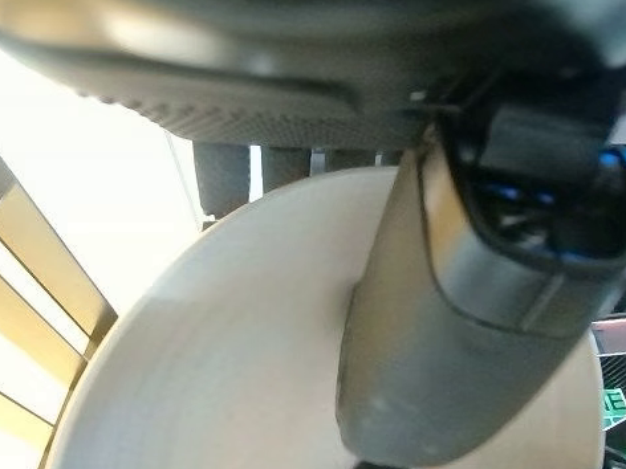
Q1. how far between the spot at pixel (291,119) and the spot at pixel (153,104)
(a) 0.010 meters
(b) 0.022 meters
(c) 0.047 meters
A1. b

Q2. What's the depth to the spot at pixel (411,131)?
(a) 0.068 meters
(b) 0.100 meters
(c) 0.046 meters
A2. a

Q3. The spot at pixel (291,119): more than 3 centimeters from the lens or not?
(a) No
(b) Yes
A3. b

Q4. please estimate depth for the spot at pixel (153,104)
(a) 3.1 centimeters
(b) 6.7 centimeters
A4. b

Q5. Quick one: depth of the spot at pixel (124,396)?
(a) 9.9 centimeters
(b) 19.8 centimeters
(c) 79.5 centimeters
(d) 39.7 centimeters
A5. a

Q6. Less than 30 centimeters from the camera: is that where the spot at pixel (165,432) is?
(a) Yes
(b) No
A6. a

